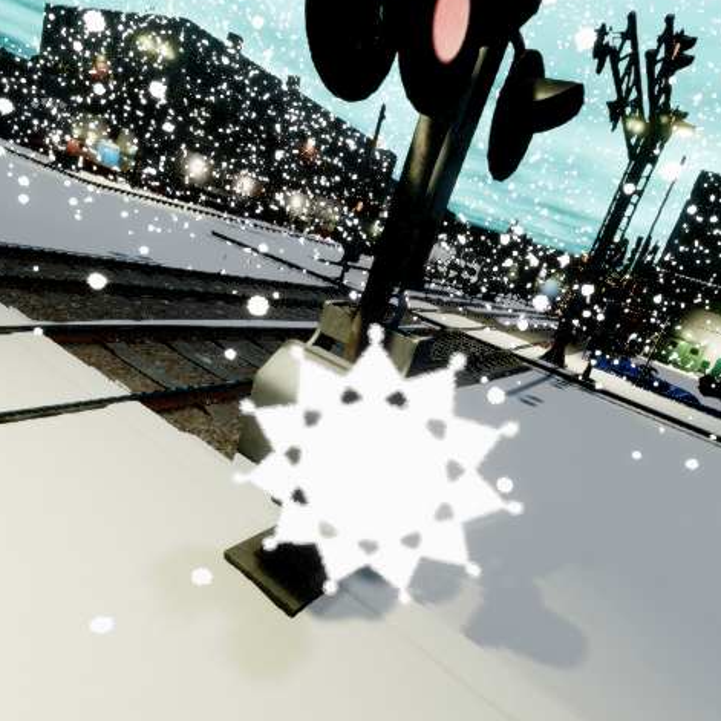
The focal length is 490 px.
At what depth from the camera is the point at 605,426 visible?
12662mm

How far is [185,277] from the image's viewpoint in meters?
13.1

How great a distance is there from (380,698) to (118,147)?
5767 cm

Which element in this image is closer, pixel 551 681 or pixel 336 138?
pixel 551 681

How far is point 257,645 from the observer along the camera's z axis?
114 inches

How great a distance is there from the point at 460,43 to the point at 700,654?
5.62 meters

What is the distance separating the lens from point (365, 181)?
21300mm

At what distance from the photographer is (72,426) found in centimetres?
449

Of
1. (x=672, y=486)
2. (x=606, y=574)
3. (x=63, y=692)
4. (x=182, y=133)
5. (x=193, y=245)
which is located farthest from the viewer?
(x=182, y=133)

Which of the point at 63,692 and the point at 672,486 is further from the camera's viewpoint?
the point at 672,486

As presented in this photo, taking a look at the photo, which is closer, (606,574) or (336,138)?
(606,574)

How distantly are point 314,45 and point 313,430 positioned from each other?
8.11 feet

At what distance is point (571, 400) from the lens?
14.5 metres

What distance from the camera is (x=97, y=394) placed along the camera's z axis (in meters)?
5.16

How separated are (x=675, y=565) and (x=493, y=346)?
1280cm

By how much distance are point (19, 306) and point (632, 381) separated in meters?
22.1

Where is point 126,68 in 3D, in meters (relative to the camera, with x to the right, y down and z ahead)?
(-23.21, -28.95, 48.99)

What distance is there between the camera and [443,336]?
1754 centimetres

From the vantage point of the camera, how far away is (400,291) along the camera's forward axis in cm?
331

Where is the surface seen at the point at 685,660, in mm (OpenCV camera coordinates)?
(2994, 2769, 4476)

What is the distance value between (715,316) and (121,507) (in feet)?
153

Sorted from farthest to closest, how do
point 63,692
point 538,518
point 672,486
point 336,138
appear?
point 336,138 > point 672,486 > point 538,518 > point 63,692

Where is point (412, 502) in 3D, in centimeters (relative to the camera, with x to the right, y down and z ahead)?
(3, 7, 25)
